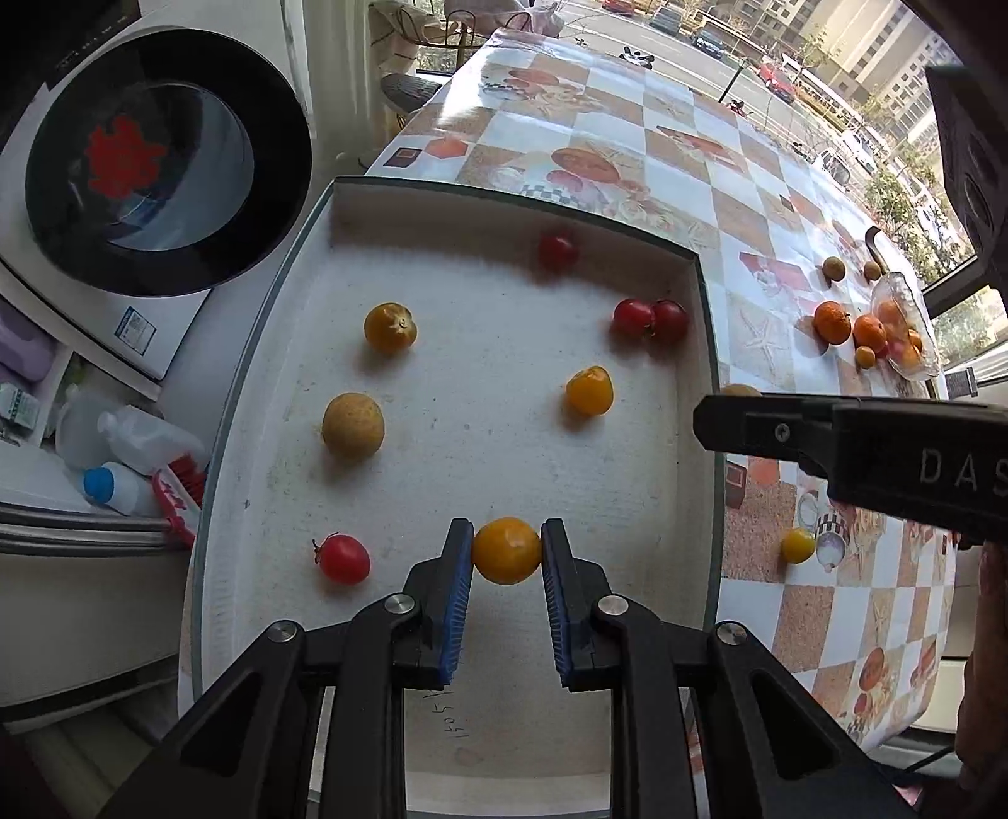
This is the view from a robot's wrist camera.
Since the orange fruit at (508, 550) won't move, the brown fruit at (353, 426) must go to the right in the image to meet it.
the depth move for the yellow tomato at (797, 545) to reach the orange fruit at (508, 550), relative to the camera, is closer
Pushing the tray at (705, 355) to the orange fruit at (508, 550) moves it, in depth from the camera, closer
Horizontal move in the image needed to bring the orange fruit at (508, 550) to the tray at (705, 355): right.
Carrying the yellow tomato at (797, 545) to the brown fruit at (353, 426) means a horizontal move to the left in the frame.
In image terms, the vertical direction the yellow tomato at (797, 545) must move to reach the tray at (705, 355) is up.
